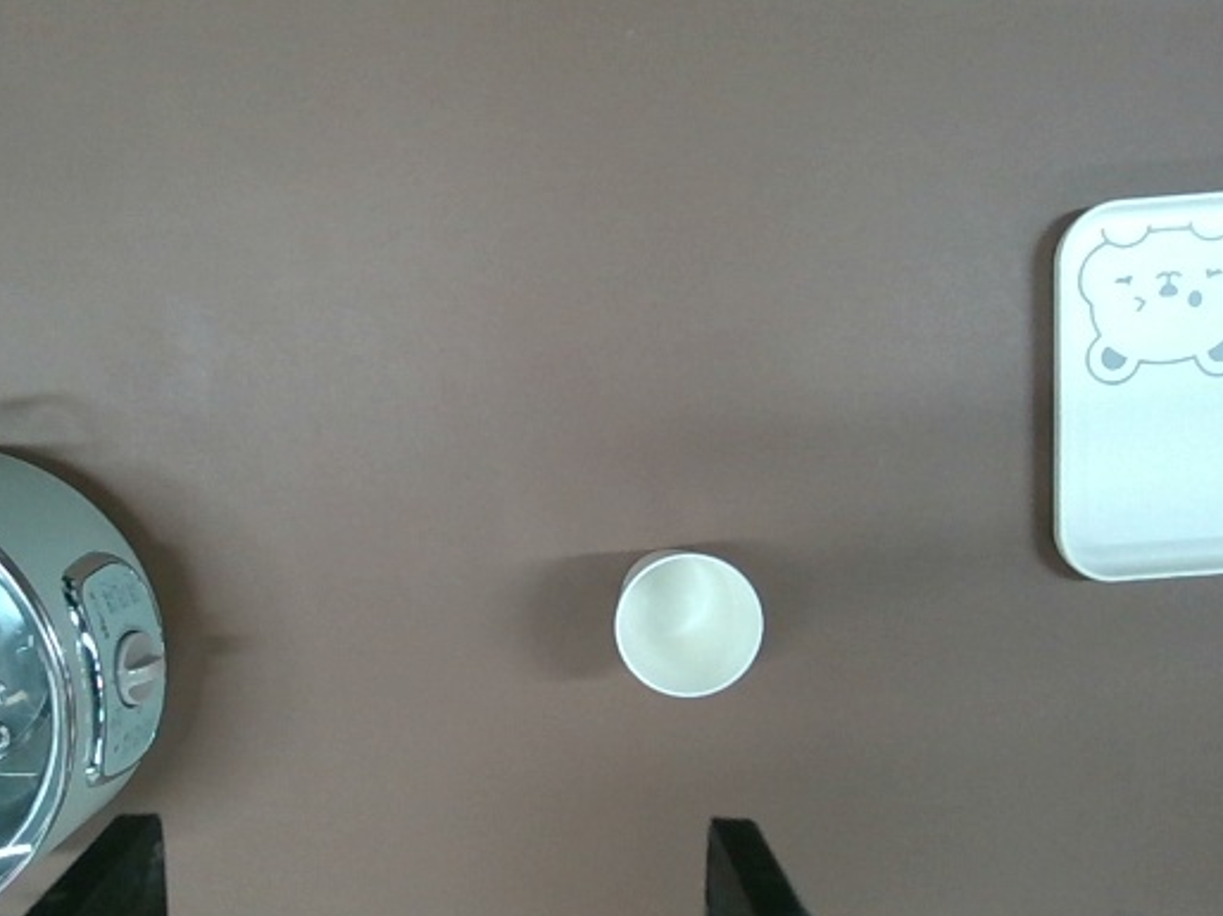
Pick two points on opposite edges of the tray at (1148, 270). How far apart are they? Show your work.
Real span ≈ 22.1 cm
Edges: (1150, 198), (1150, 576)
Span in the image = 576 - 198 = 378 px
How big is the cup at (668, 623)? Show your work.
Real span ≈ 7.9 cm
Edges: (615, 623), (762, 623)
Span in the image = 762 - 615 = 147 px
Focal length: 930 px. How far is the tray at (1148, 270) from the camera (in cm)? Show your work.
Depth = focal length × real span / span in the image = 930 × 22.1 / 378 = 54.4 cm
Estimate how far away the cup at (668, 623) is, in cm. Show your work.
Depth = focal length × real span / span in the image = 930 × 7.9 / 147 = 50.0 cm
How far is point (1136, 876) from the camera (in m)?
0.580
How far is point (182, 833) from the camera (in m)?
0.595
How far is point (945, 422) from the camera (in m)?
0.549
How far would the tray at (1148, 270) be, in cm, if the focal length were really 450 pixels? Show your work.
Depth = focal length × real span / span in the image = 450 × 22.1 / 378 = 26.3 cm
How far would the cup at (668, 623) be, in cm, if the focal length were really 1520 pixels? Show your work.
Depth = focal length × real span / span in the image = 1520 × 7.9 / 147 = 81.7 cm
